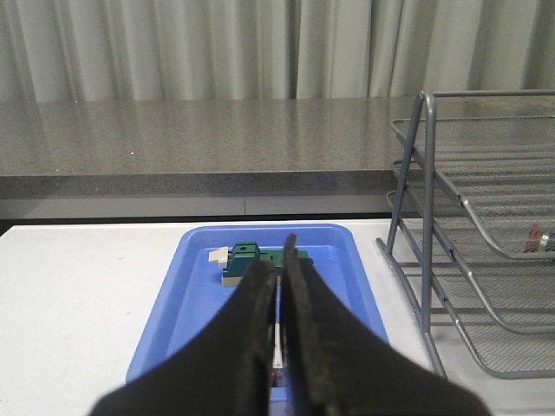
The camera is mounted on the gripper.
est. distance the blue tray seen at [195, 295] to the point at [117, 258]: 17.4 centimeters
the blue tray seen at [195, 295] z-depth: 57.0 centimeters
nearer the camera, the point at [463, 160] or the point at [305, 235]: The point at [463, 160]
the point at [43, 82] depth: 127.6 centimeters
depth to the point at [317, 351]: 7.1 centimeters
farthest of the point at [113, 225] and the point at [25, 103]: The point at [25, 103]
